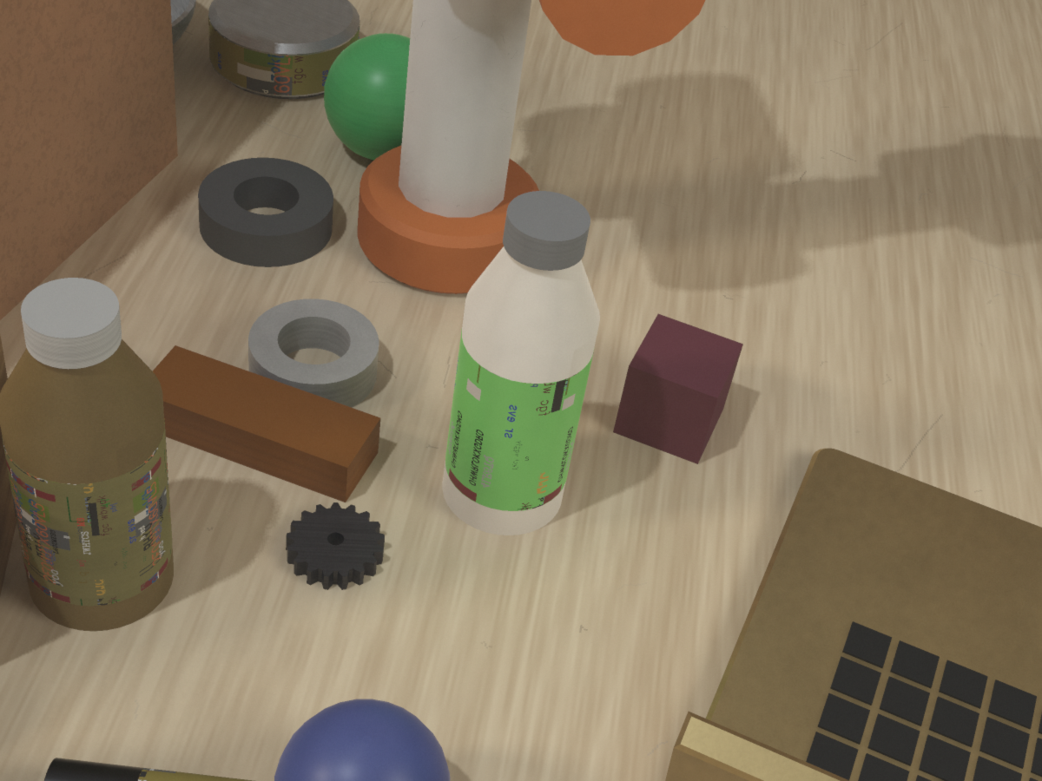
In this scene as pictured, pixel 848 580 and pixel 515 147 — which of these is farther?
pixel 515 147

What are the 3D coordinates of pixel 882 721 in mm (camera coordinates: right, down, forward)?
(133, 122, 522)

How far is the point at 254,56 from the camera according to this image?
78.0 centimetres

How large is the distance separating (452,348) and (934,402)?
23.1 cm

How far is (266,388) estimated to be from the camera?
0.598 m

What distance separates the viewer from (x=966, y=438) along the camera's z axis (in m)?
0.662

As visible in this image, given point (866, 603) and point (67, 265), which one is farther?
point (67, 265)

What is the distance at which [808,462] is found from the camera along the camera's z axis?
637mm

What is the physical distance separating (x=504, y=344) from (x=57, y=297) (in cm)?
15.6

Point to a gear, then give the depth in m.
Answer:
(334, 546), 0.557 m

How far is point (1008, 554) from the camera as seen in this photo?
0.594 meters

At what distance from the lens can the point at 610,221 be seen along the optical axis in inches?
29.67

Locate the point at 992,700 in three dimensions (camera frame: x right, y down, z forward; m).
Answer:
(0.178, 0.117, 0.535)

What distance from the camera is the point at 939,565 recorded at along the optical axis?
0.584 meters

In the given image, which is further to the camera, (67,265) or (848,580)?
(67,265)

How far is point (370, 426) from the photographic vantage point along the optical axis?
58.9 cm

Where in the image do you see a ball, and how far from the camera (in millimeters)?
[369, 94], 720 millimeters

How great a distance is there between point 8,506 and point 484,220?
259 mm

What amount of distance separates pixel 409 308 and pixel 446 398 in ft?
0.210
